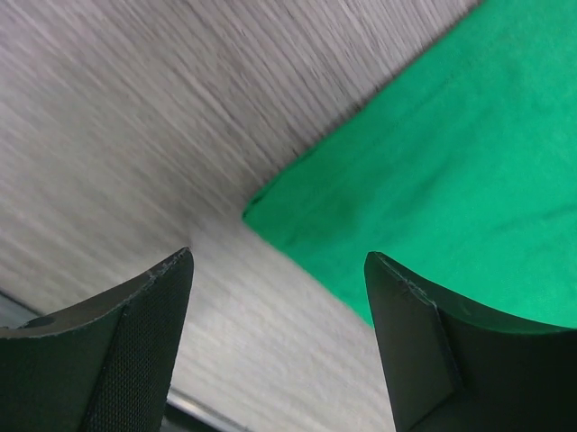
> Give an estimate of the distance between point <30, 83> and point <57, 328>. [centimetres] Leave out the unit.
9.0
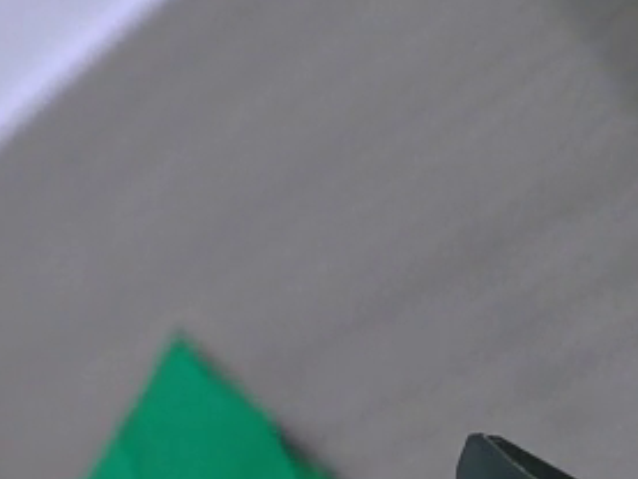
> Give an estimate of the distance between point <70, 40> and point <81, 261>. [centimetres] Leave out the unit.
14.7
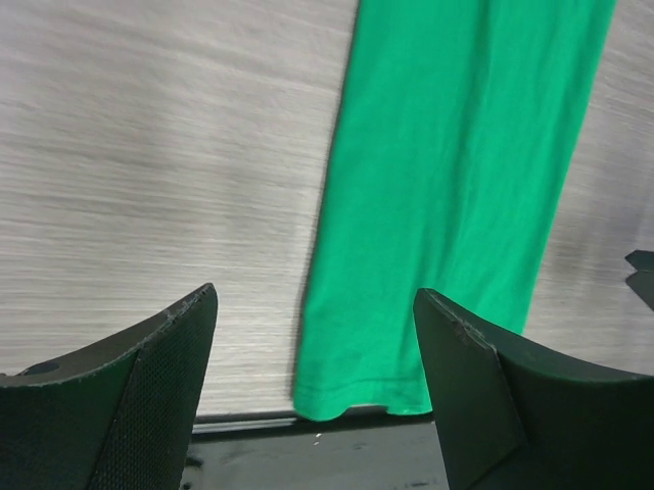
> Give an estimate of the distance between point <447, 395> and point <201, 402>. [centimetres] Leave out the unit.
20.1
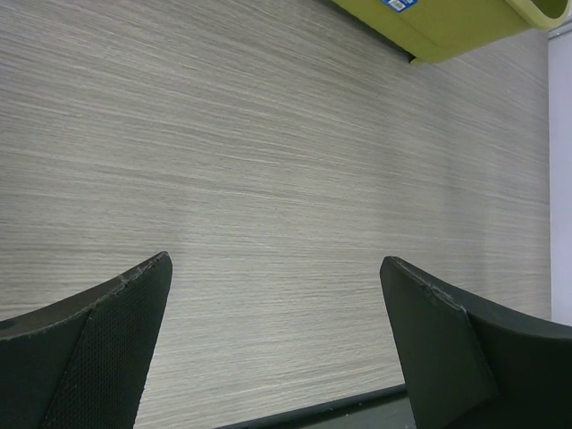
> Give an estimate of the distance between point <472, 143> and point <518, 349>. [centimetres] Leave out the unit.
60.2
